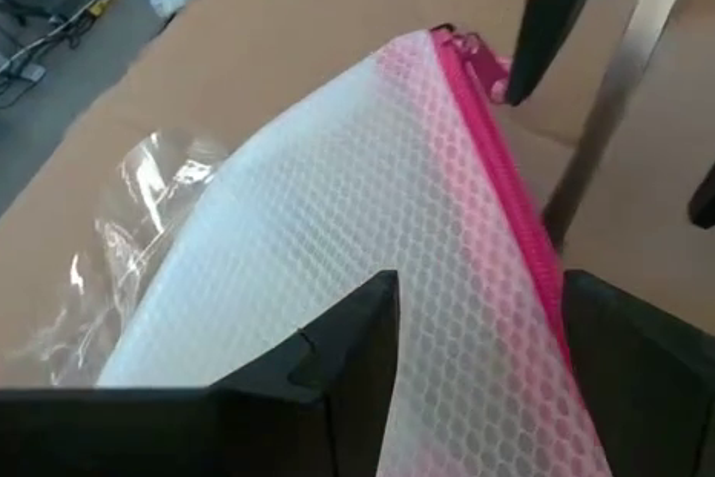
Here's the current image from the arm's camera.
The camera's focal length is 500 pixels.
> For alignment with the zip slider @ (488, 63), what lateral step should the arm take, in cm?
1.0 to the right
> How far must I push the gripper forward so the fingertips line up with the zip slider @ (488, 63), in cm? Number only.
7.7
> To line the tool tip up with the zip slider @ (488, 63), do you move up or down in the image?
up
